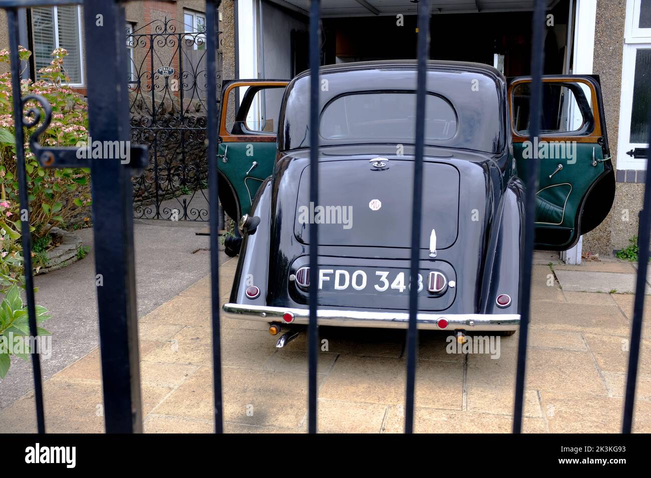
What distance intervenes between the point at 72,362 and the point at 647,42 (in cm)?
656

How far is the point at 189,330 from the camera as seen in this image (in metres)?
4.77

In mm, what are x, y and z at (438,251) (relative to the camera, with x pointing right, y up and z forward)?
(692, -75, 3775)

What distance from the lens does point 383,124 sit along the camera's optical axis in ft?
14.9

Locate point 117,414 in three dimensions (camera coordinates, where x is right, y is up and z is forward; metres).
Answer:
(-0.50, -0.42, 1.48)

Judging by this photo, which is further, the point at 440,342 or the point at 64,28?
the point at 64,28

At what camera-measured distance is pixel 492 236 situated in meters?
3.91

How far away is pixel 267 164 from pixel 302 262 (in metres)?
1.84

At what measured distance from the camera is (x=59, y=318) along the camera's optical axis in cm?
500

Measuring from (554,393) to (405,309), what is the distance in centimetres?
101

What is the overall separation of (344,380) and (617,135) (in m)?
4.92

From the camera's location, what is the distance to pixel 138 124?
377 inches

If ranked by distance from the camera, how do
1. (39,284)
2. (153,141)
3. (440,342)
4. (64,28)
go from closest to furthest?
(440,342) < (39,284) < (153,141) < (64,28)

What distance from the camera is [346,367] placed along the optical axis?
4.09 meters

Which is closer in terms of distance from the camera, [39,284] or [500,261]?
[500,261]

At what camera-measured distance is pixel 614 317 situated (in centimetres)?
505

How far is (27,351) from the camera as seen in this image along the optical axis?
3.20m

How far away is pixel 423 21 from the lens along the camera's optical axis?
1317mm

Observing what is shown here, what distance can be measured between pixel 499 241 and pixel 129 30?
29.8ft

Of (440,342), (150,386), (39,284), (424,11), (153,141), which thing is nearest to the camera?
(424,11)

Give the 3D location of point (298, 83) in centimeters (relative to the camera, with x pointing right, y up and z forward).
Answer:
(-21, 122, 484)

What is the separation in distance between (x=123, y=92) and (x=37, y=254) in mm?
5342

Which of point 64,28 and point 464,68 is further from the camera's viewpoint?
point 64,28
